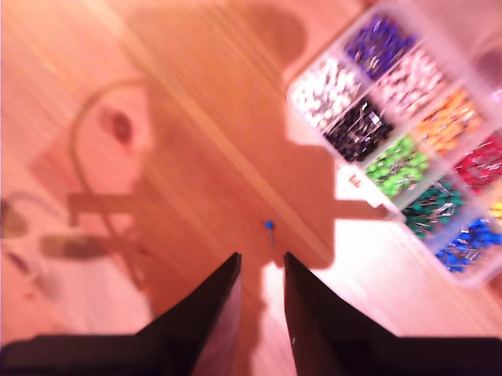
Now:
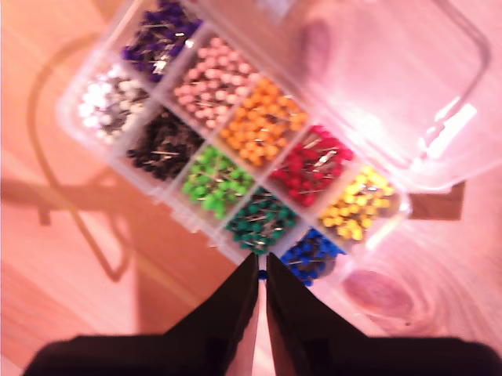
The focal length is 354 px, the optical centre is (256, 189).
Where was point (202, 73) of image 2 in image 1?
[404, 76]
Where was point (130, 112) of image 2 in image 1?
[335, 101]
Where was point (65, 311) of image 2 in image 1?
hidden
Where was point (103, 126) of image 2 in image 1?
[311, 110]
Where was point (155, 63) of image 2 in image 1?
[368, 64]
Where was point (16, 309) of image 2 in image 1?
[177, 265]
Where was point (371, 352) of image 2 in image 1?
on the gripper
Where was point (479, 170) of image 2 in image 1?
out of view
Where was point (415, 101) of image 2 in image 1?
out of view
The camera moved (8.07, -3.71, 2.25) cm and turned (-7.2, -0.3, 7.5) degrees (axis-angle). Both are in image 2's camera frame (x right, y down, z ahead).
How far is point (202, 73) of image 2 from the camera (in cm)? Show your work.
In image 1: (404, 76)
Lens distortion: small
Without the rotation = (404, 76) rotated by (7.2, 0.3, -7.5) degrees = (394, 4)
Parallax in x = 394 − 202 = 192 px
Pixels from centre = 394 − 256 = 138 px
Depth = (focal length × move right − pixels from centre × move ahead) / parallax = (354 × 8.07 − 138 × 2.25) / 192 = (2856.78 − 310.5) / 192 = 2546.28 / 192 = 13.3 cm
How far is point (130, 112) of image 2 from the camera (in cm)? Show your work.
In image 1: (335, 101)
Lens distortion: small
Without the rotation = (335, 101) rotated by (7.2, 0.3, -7.5) degrees = (325, 42)
Parallax in x = 325 − 130 = 195 px
Pixels from centre = 325 − 256 = 69 px
Depth = (focal length × move right − pixels from centre × move ahead) / parallax = (354 × 8.07 − 69 × 2.25) / 195 = (2856.78 − 155.25) / 195 = 2701.53 / 195 = 13.9 cm
